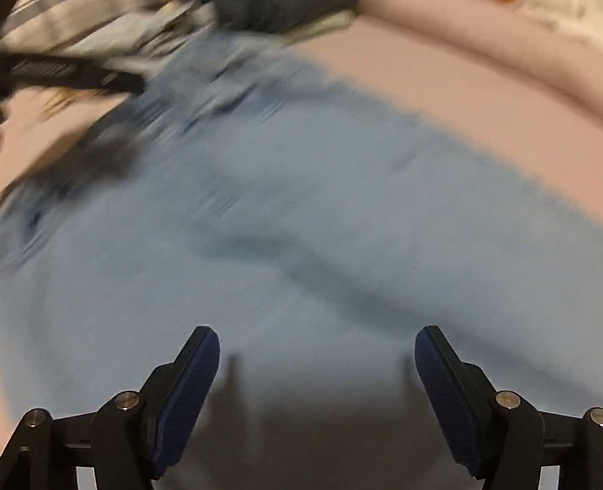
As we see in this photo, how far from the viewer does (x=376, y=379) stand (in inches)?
5.15

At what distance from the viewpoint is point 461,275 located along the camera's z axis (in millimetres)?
158

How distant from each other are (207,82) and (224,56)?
25 millimetres

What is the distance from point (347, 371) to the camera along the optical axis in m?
0.134

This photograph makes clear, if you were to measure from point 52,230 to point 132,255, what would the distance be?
75 mm

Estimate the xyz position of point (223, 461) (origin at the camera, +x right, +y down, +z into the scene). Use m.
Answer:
(-0.031, 0.083, 0.112)

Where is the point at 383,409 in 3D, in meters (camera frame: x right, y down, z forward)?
(0.032, 0.065, 0.124)

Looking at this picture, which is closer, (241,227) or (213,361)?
(213,361)

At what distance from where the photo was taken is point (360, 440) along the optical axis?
0.117m

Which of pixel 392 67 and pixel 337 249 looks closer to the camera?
pixel 337 249

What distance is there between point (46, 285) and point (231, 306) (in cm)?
11.6

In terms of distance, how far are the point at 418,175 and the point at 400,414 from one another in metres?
0.138

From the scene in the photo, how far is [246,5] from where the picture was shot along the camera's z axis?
0.339 m

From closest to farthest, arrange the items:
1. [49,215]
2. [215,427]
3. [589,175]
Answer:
[215,427], [49,215], [589,175]

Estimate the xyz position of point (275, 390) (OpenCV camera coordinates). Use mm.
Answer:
(-11, 58, 130)

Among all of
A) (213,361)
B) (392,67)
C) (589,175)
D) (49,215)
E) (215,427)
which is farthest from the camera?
(392,67)

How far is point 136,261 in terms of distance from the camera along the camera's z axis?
167 mm

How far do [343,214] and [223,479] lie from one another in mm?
138

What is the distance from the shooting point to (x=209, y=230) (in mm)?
177

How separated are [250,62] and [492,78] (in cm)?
29.5

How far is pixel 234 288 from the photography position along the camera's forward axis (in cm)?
15.8

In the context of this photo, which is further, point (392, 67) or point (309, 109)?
point (392, 67)

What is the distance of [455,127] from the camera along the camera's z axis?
0.864 feet
